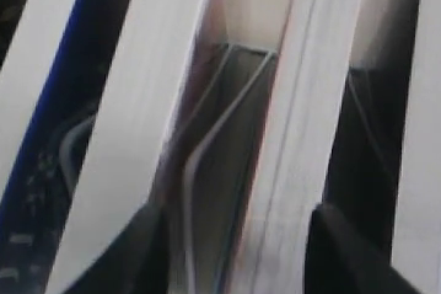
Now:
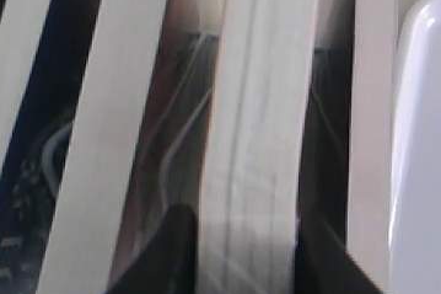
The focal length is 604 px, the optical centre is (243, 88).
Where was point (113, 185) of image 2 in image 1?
[136, 181]
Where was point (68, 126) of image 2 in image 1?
[90, 118]
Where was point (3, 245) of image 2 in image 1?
[12, 241]
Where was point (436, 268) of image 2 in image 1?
out of view
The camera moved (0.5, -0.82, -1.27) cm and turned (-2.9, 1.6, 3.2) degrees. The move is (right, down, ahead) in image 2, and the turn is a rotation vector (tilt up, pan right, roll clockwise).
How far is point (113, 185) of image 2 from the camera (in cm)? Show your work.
Match in image 1: (136, 181)
Lens distortion: small
Without the rotation = (136, 181) rotated by (2.9, -1.6, -3.2) degrees = (124, 157)
Parallax in y = 157 - 185 = -28 px
Pixels from centre = 157 - 88 = 69 px
Depth = (focal length · move down - pixels from centre · move ahead) / parallax = (604 · (-0.82) - 69 · (-1.27)) / (-28) = (-495.28 - (-87.63)) / (-28) = -407.65 / (-28) = 14.6 cm
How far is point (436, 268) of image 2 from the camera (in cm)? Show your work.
Match in image 1: out of view, so can't triangulate
Depth by eye ≈ 34.1 cm
